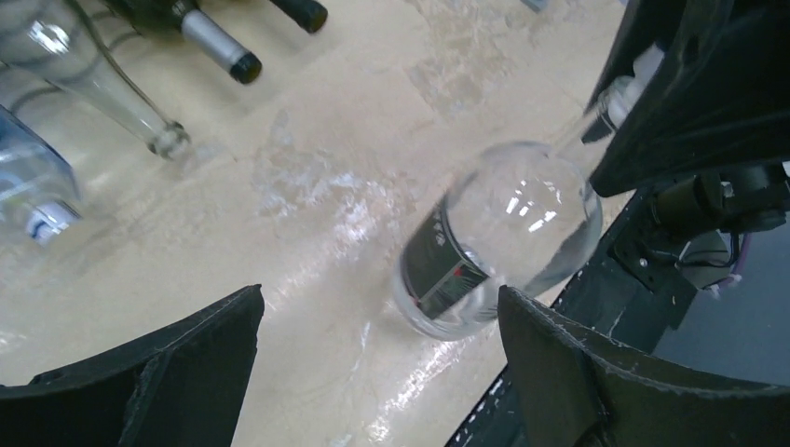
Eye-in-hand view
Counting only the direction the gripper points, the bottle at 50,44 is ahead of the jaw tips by 23.5 centimeters.
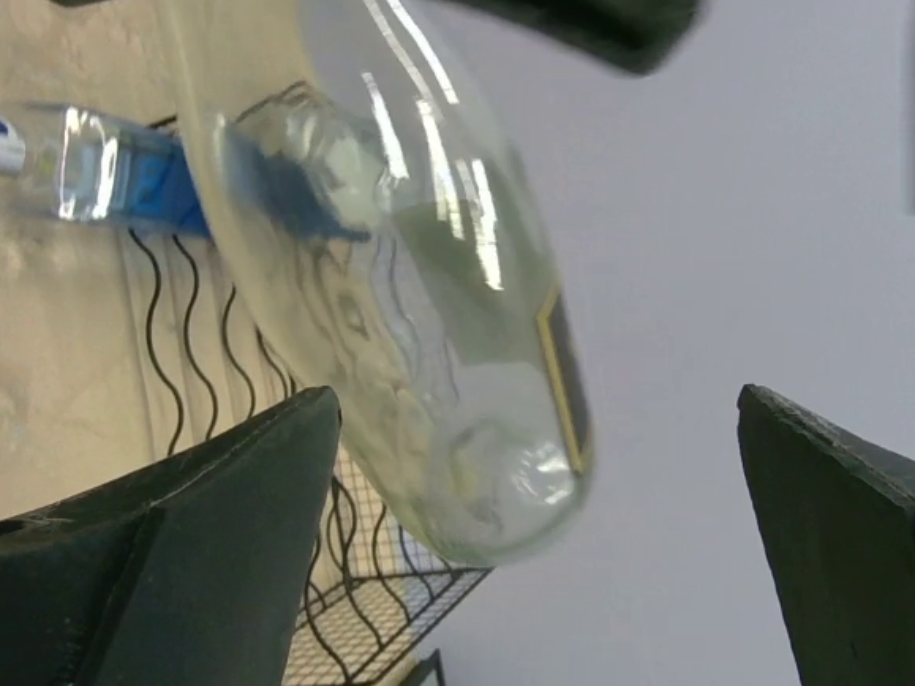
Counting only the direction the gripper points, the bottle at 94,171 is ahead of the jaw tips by 22.8 centimeters.
